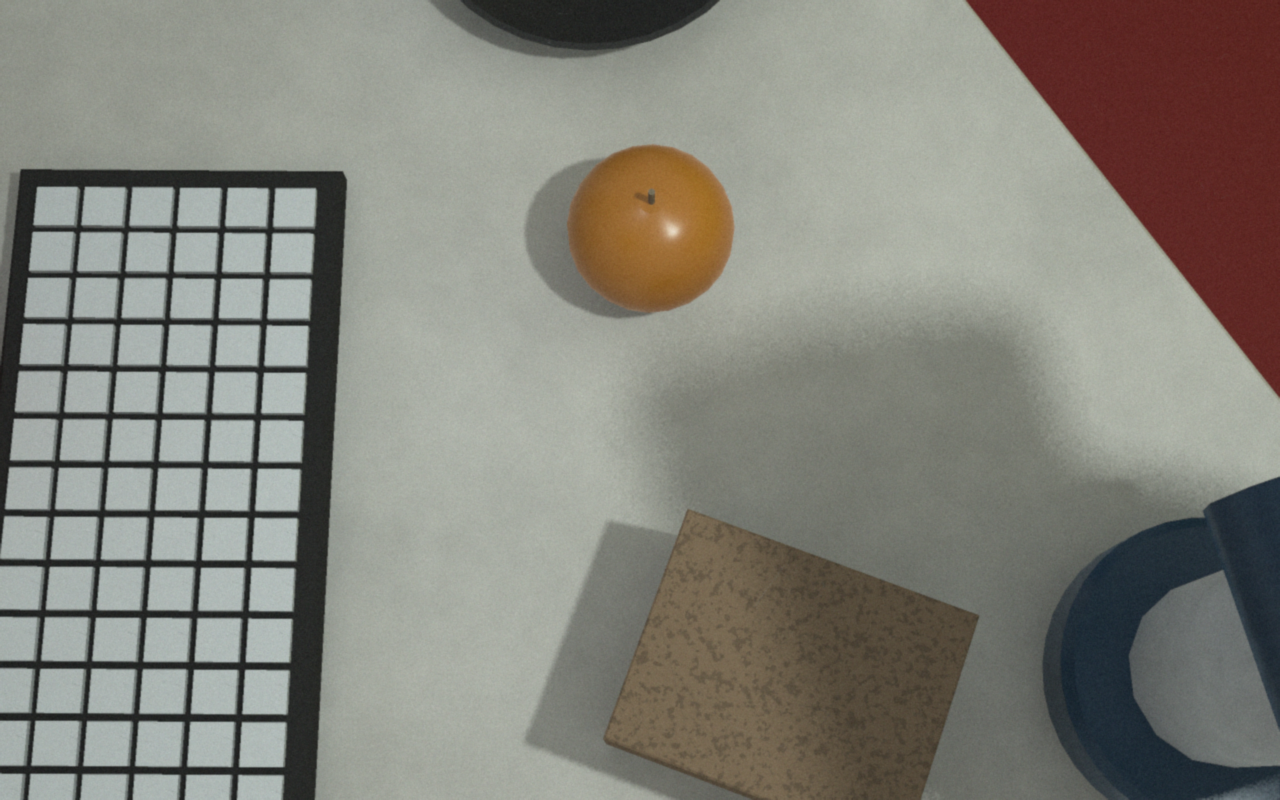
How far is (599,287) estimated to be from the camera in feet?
2.030

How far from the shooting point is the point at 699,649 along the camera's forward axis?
55.7 centimetres

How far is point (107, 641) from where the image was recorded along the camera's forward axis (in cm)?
60.4

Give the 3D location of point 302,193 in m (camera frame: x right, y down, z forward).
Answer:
(-0.134, -0.082, 0.646)

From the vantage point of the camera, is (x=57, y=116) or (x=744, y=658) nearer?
(x=744, y=658)

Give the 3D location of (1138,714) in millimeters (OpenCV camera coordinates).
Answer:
(179, 113, 581)

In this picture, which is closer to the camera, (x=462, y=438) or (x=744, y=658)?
(x=744, y=658)

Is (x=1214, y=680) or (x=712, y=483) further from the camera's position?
(x=712, y=483)

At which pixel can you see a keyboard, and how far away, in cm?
(167, 482), 61.8 cm

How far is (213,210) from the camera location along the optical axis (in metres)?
0.644

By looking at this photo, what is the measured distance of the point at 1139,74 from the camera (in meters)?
1.548

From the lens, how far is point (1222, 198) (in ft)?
4.982

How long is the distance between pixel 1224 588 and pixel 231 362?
37.0 centimetres

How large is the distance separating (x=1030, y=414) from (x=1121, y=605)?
0.089m

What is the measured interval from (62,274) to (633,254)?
0.229m

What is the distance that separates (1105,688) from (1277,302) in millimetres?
1022

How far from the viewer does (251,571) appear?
0.613m

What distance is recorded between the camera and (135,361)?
2.066 ft
